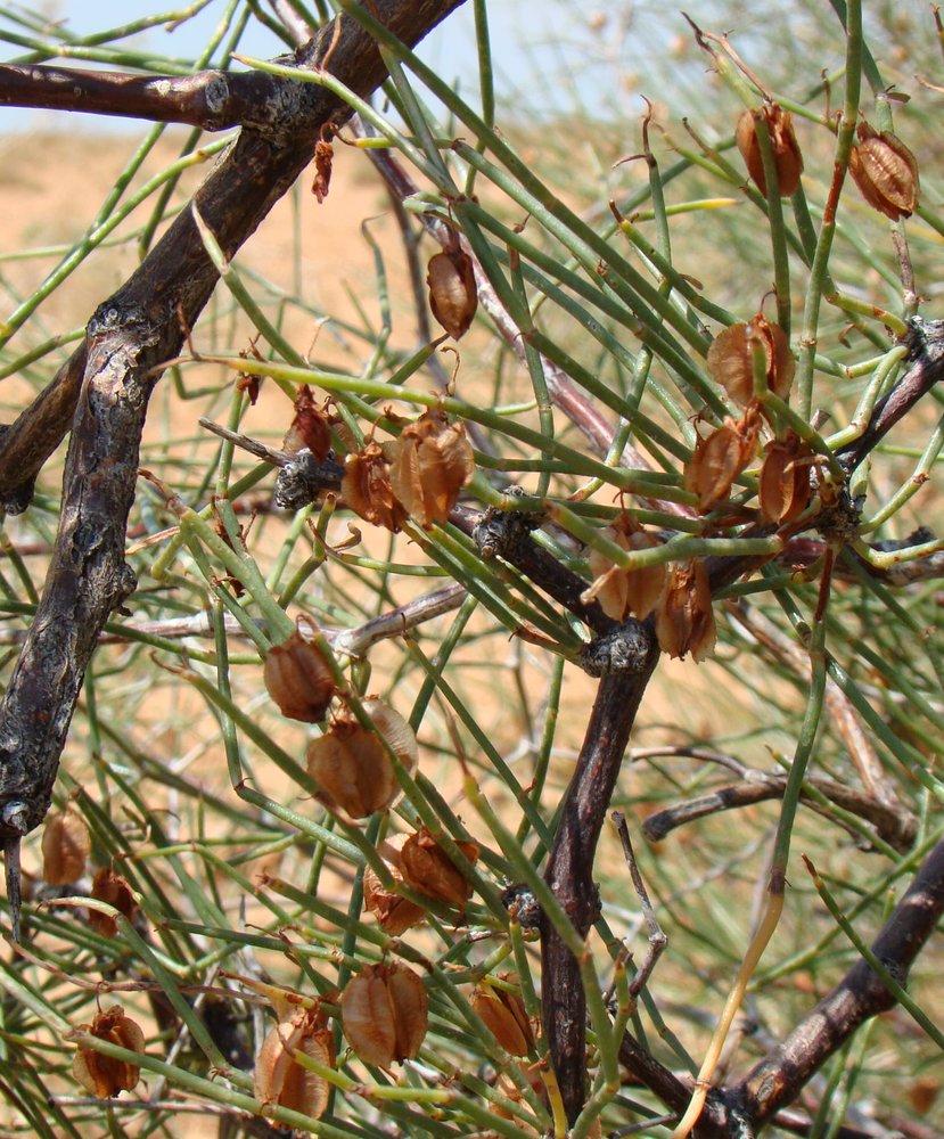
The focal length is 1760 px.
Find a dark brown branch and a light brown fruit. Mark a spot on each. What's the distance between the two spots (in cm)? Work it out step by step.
Dark brown branch: at (579, 873), depth ≈ 21.4 cm
Light brown fruit: at (287, 1067), depth ≈ 20.6 cm
Offset in the image plane ≈ 4.1 cm
Depth offset = 21.4 - 20.6 = 0.8 cm
Total distance = √(offset in the image plane² + depth offset²) = √(4.1² + 0.8²) = 4.2 cm
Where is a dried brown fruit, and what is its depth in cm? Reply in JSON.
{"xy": [361, 761], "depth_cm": 19.1}
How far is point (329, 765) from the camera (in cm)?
19.1
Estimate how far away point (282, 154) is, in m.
0.231
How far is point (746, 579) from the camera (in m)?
0.218
